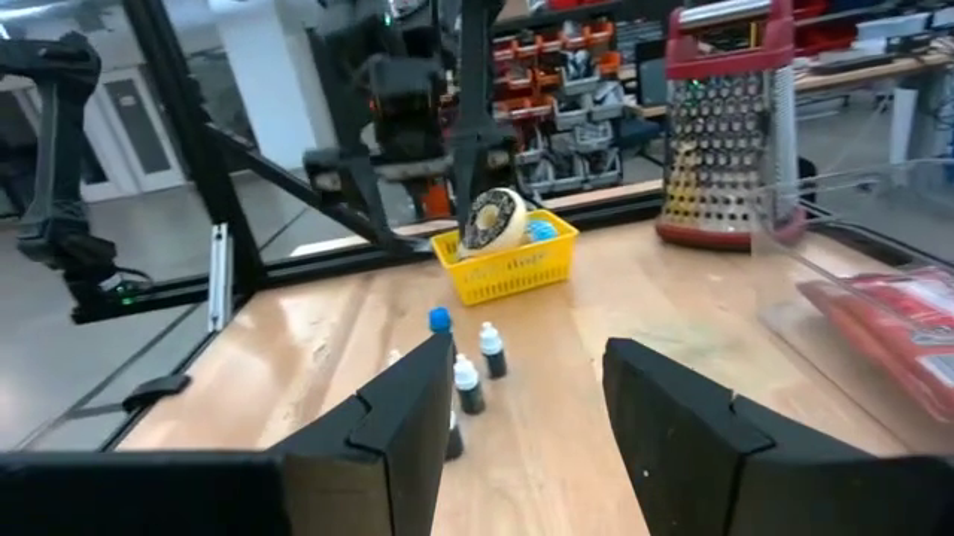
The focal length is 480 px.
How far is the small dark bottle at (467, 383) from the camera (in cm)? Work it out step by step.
Real span ~ 4.8 cm
Opposite edges: (461, 355), (475, 415)
Span in pixels = sqrt((475 - 461)**2 + (415 - 355)**2) = 62 px
Depth = focal length * real span / span in pixels = 480 * 4.8 / 62 = 37.2 cm
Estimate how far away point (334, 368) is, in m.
0.47
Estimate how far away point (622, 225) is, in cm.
66.8
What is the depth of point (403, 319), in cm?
53.8
